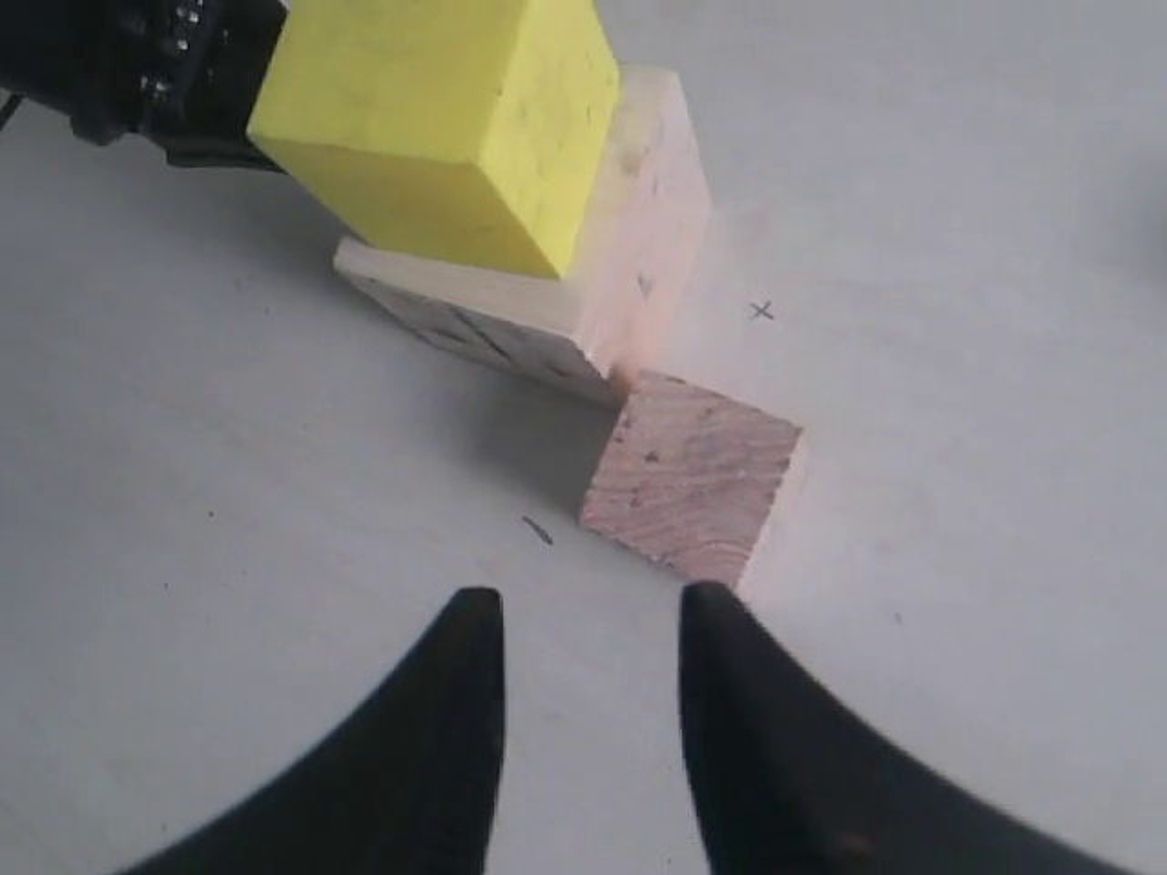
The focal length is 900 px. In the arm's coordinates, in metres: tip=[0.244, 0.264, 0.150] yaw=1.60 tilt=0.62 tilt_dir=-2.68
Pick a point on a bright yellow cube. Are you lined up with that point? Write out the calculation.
Bright yellow cube: at (444, 123)
Going straight down, the gripper lands at: (730, 616)
Gap right in the image ≈ -0.042 m
Gap up in the image ≈ 0.102 m
Image right, in the arm's axes = (cos(yaw), sin(yaw)) = (cos(1.60), sin(1.60)) = (-0.029, 1.000)
Image up, in the arm's axes = (-sin(yaw), cos(yaw)) = (-1.000, -0.029)
Move = gap right × image right + gap up × image up = -0.042 × (-0.029, 1.000) + 0.102 × (-1.000, -0.029) = (-0.101, -0.045) m
Target = tip + move = (0.244, 0.264) + (-0.101, -0.045) = (0.143, 0.219) m
Length of the move = √((-0.101)² + (-0.045)²) = 0.111 m
Lined up (within 0.02 m)? 0.111 ≥ 0.02, so no
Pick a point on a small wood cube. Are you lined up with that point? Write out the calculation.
Small wood cube: at (695, 469)
Going straight down, the gripper lands at: (730, 616)
Gap right in the image ≈ -0.003 m
Gap up in the image ≈ 0.041 m
Image right, in the arm's axes = (cos(yaw), sin(yaw)) = (cos(1.60), sin(1.60)) = (-0.029, 1.000)
Image up, in the arm's axes = (-sin(yaw), cos(yaw)) = (-1.000, -0.029)
Move = gap right × image right + gap up × image up = -0.003 × (-0.029, 1.000) + 0.041 × (-1.000, -0.029) = (-0.041, -0.004) m
Target = tip + move = (0.244, 0.264) + (-0.041, -0.004) = (0.203, 0.260) m
Length of the move = √((-0.041)² + (-0.004)²) = 0.041 m
Lined up (within 0.02 m)? 0.041 ≥ 0.02, so no
